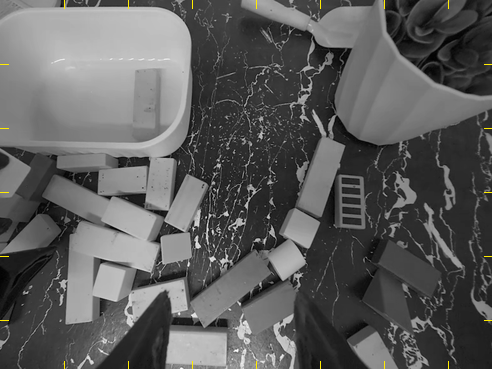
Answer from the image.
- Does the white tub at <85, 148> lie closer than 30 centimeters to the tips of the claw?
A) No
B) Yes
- B) Yes
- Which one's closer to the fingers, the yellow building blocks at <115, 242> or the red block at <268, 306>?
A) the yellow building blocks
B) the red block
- B) the red block
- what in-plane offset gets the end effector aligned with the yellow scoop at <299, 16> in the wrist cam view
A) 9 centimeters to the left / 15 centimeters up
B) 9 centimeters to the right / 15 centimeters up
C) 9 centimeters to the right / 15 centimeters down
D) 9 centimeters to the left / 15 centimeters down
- B) 9 centimeters to the right / 15 centimeters up
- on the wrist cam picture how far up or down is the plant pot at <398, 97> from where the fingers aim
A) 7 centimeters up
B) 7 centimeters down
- A) 7 centimeters up
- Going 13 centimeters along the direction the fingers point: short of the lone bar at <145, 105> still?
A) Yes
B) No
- A) Yes
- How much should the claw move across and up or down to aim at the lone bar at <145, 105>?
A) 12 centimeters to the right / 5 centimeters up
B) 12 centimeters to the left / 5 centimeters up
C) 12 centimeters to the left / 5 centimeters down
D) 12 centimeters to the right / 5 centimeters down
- B) 12 centimeters to the left / 5 centimeters up
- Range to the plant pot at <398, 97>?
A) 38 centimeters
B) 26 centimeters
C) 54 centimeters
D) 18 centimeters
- D) 18 centimeters
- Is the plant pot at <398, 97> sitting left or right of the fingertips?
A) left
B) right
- B) right
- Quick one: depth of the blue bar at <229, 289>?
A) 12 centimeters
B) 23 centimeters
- B) 23 centimeters
